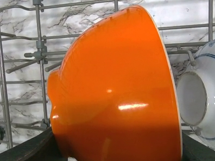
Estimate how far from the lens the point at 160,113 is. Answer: approximately 9.1 cm
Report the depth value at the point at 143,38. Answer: approximately 10.0 cm
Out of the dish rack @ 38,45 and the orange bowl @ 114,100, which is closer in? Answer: the orange bowl
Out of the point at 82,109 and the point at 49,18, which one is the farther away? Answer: the point at 49,18
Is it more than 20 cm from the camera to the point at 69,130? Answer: no
